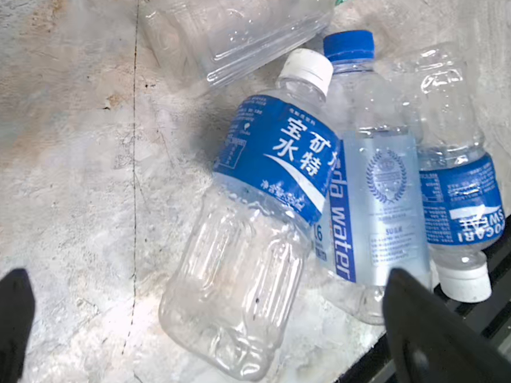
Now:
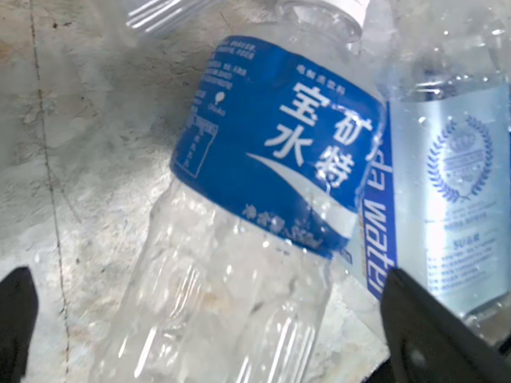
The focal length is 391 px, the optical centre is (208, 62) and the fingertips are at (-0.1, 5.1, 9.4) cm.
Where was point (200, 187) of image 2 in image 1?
[236, 174]
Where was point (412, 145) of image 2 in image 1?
[357, 166]
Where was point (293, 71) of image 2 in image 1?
[287, 111]
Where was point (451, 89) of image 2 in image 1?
[377, 132]
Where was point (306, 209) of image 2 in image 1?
[295, 184]
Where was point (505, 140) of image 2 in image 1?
[414, 169]
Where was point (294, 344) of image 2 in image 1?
[288, 273]
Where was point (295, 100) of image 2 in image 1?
[288, 126]
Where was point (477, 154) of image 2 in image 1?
[396, 174]
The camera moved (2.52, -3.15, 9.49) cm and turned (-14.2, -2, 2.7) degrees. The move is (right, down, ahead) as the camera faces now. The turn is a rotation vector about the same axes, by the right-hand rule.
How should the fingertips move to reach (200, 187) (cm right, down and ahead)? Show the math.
Same point in image 1: (236, 174)
Lens distortion: small
With the camera's turn undone = (236, 174) rotated by (14.2, 2, -2.7) degrees = (251, 73)
Shift in y = 73 − 187 = -114 px
Pixels from centre = 73 − 62 = 11 px
Depth = (focal length × move down − pixels from centre × move ahead) ÷ shift = (391 × (-3.15) − 11 × 9.49) ÷ (-114) = (-1231.65 − 104.39) ÷ (-114) = -1336.04 ÷ (-114) = 11.7 cm
Right of the camera ≈ -0.2 cm
Down from the camera ≈ 3.5 cm
From the fingertips = (right, down, depth) − fingertips = (-0.2, 3.5, 11.7) − (-0.1, 5.1, 9.4) = (-0.1, -1.6, 2.3) cm
If I closed now, would that point be between the fingertips? no
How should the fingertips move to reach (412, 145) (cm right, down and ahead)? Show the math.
Same point in image 1: (357, 166)
Lens distortion: small
With the camera's turn undone = (357, 166) rotated by (14.2, 2, -2.7) degrees = (370, 60)
Shift in y = 60 − 145 = -85 px
Pixels from centre = 60 − 62 = -2 px
Depth = (focal length × move down − pixels from centre × move ahead) ÷ shift = (391 × (-3.15) − (-2) × 9.49) ÷ (-85) = (-1231.65 − (-18.98)) ÷ (-85) = -1212.67 ÷ (-85) = 14.3 cm
Right of the camera ≈ 7.6 cm
Down from the camera ≈ 2.8 cm
From the fingertips = (right, down, depth) − fingertips = (7.6, 2.8, 14.3) − (-0.1, 5.1, 9.4) = (7.7, -2.3, 4.9) cm
If I closed now, would that point be between the fingertips? no
